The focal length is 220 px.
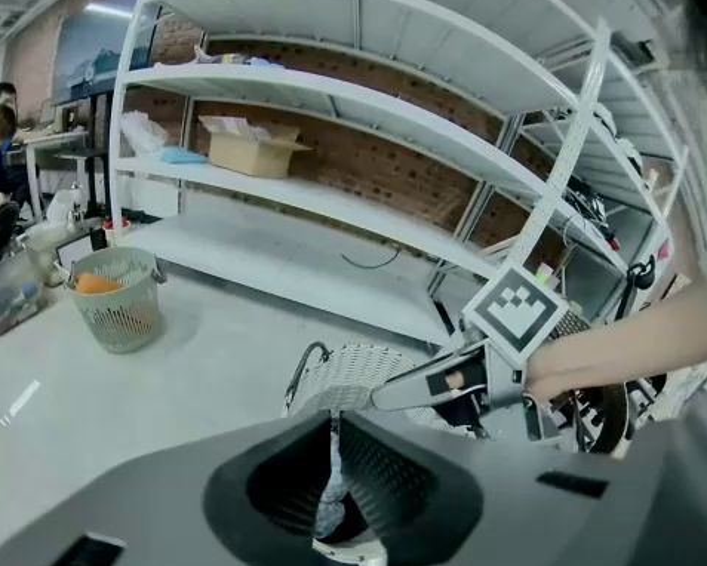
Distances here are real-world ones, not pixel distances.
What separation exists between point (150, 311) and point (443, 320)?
151.7 centimetres

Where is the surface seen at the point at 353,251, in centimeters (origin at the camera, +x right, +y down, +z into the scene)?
(0.2, -22.5, 156.9)

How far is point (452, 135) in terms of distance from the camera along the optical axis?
27.43 inches

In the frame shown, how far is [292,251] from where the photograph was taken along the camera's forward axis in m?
1.379

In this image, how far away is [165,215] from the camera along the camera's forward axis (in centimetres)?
139.1

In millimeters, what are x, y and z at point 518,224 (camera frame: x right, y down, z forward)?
(1222, -450, 1474)

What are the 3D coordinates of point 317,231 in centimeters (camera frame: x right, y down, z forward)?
(-24.1, -35.5, 151.3)

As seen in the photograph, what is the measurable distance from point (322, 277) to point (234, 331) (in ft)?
1.777

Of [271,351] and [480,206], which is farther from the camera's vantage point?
[480,206]

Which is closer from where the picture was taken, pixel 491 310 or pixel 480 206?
pixel 491 310

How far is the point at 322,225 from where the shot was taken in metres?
1.512

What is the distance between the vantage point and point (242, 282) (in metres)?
1.001

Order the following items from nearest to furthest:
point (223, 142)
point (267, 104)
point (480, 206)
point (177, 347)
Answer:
point (177, 347), point (223, 142), point (267, 104), point (480, 206)

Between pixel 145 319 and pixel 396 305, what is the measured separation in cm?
119.2

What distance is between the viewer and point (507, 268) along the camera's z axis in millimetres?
174

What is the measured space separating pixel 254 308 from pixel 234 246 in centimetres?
40.9

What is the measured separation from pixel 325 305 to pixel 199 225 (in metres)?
1.032

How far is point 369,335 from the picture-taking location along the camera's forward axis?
3.989 feet

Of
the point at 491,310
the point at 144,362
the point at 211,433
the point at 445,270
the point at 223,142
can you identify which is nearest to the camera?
the point at 491,310

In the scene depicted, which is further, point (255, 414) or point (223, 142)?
point (223, 142)

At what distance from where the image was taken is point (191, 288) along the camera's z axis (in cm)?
101.2

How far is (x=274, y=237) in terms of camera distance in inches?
57.39

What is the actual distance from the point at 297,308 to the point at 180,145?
140.0 cm
